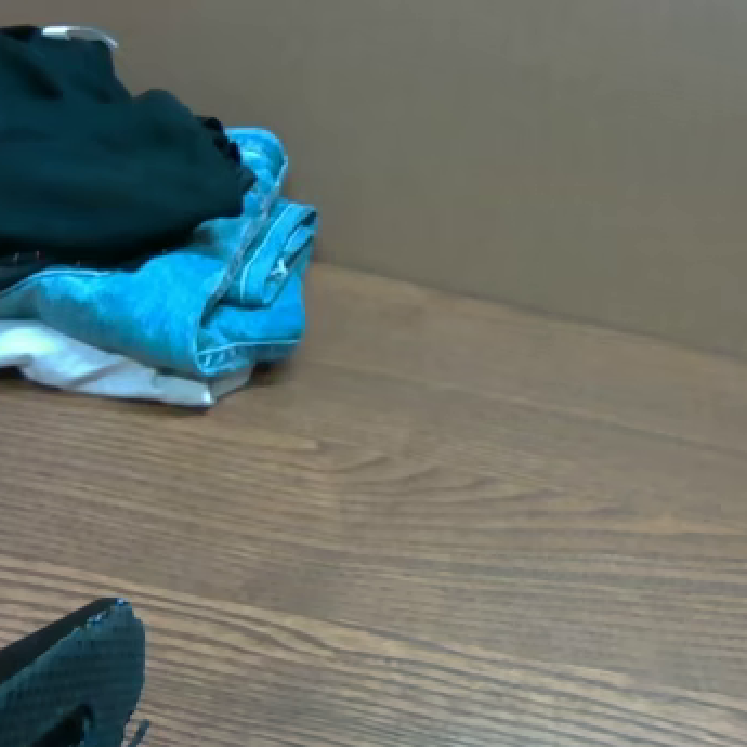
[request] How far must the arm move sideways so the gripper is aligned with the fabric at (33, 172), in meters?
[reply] left: 0.223 m
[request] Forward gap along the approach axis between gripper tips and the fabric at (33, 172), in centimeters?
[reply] 29.0 cm
